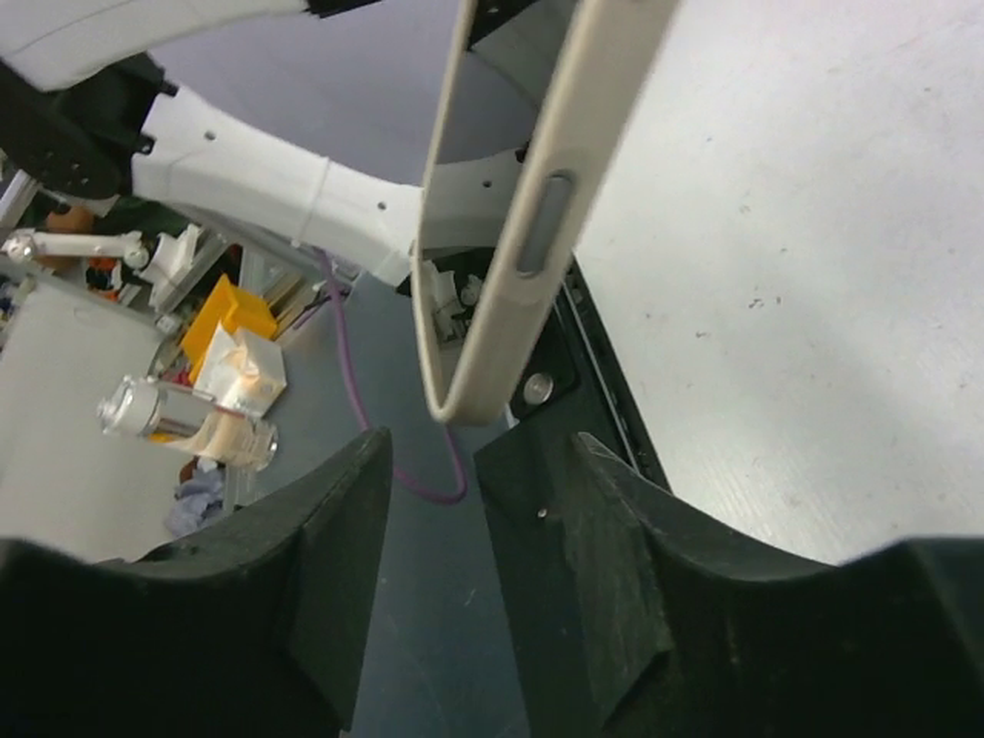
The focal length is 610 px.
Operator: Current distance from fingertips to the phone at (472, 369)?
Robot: 4.0 centimetres
